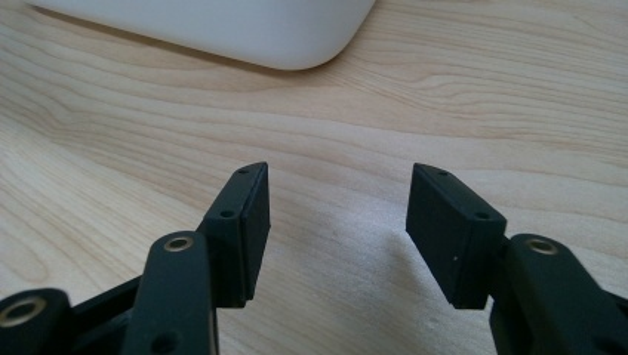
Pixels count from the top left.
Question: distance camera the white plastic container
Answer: 13.8 centimetres

